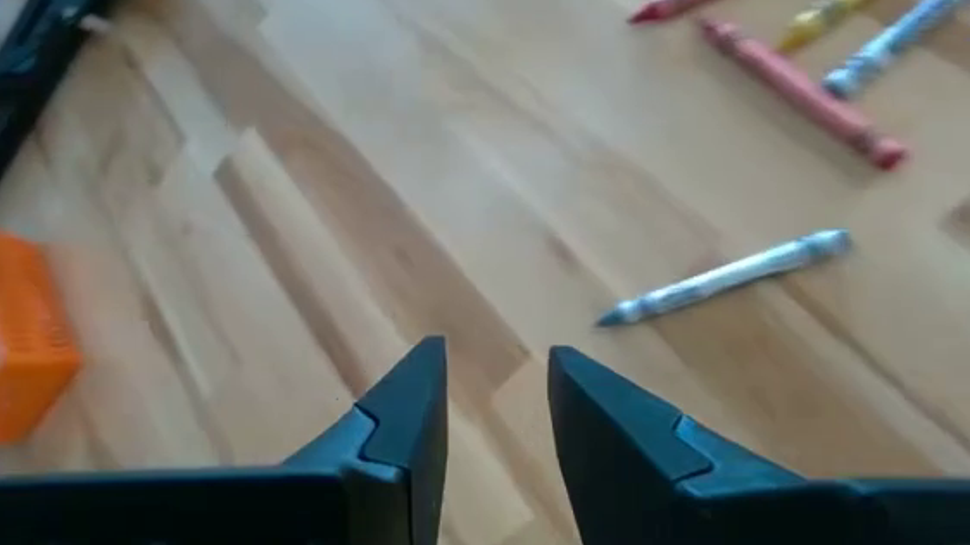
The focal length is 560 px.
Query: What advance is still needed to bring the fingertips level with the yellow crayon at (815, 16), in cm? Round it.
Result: ~13 cm
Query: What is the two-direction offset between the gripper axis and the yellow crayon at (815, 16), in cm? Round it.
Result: 12 cm to the right, then 7 cm up
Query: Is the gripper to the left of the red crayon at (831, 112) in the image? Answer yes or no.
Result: Yes
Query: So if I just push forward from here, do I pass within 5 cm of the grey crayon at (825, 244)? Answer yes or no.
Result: No
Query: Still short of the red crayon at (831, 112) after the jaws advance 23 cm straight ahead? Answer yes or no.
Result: No
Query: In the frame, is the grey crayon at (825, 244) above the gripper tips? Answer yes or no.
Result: Yes
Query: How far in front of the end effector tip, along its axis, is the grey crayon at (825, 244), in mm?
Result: ~87 mm
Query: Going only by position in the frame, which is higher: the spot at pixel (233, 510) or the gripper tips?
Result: The gripper tips
